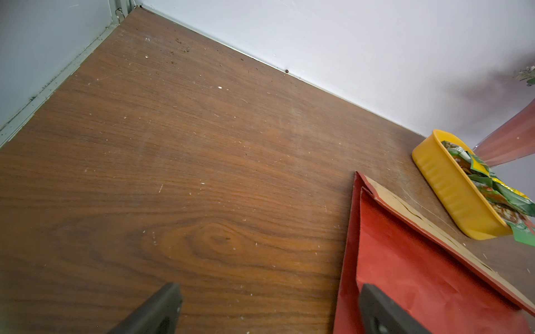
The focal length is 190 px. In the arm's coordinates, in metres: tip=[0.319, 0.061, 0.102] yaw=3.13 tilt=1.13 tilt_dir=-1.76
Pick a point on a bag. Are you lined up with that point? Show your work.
Bag: pixel (405, 274)
Spot straight below the gripper: (231, 296)
Error right in the image ≈ 0.212 m
Error up in the image ≈ 0.025 m
Image right, in the arm's axes = (cos(yaw), sin(yaw)) = (cos(3.13), sin(3.13)) = (-1.000, 0.012)
Image up, in the arm's axes = (-sin(yaw), cos(yaw)) = (-0.012, -1.000)
Move = error right × image right + error up × image up = 0.212 × (-1.000, 0.012) + 0.025 × (-0.012, -1.000) = (-0.212, -0.022) m
Goal = tip + move = (0.319, 0.061) + (-0.212, -0.022) = (0.107, 0.039) m
Distance to move = √((-0.212)² + (-0.022)²) = 0.213 m
Lined up (within 0.02 m)? 0.213 ≥ 0.02, so no
